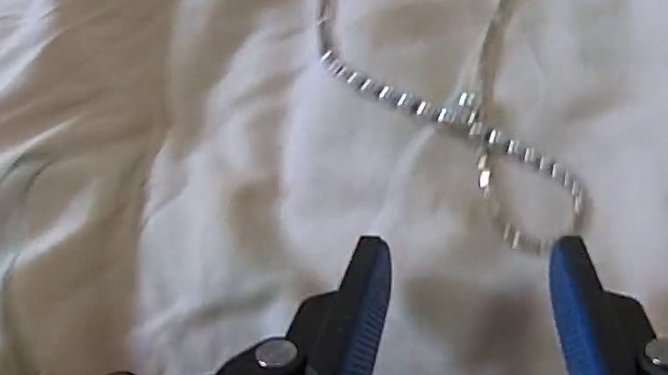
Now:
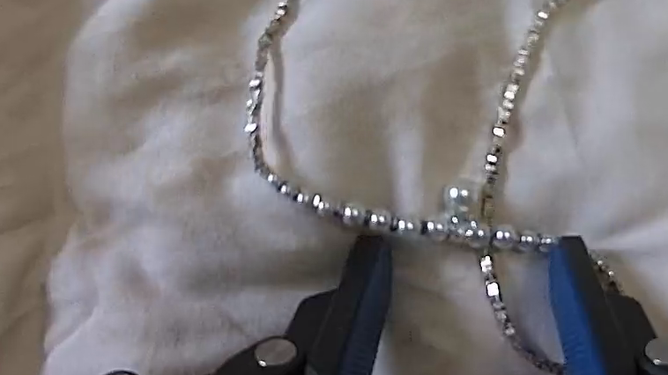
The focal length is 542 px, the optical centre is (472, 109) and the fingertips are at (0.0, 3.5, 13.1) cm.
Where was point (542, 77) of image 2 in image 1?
[513, 24]
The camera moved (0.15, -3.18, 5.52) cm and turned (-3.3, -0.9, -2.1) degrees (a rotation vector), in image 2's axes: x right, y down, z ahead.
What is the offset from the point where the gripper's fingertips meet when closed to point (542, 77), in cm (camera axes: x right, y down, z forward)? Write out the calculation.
In image 1: (513, 24)
Lens distortion: small
With the camera's turn undone = (513, 24) rotated by (3.3, 0.9, 2.1) degrees = (526, -7)
Disparity in y = -7 - 77 = -84 px
Pixels from centre = -7 - 109 = -116 px
Depth = (focal length * move down - pixels from centre * move ahead) / disparity = (542 * (-3.18) - (-116) * 5.52) / (-84) = (-1723.56 - (-640.32)) / (-84) = -1083.24 / (-84) = 12.9 cm
Right of the camera = (x - centre x) * depth / focal length = (542 - 472) * 12.9 / 542 = 1.7 cm
Down from the camera = (y - centre y) * depth / focal length = (77 - 109) * 12.9 / 542 = -0.8 cm
Offset = (right, down, depth) - fingertips = (1.7, -0.8, 12.9) - (0.0, 3.5, 13.1) = (1.7, -4.3, -0.2) cm
Between the fingers? no
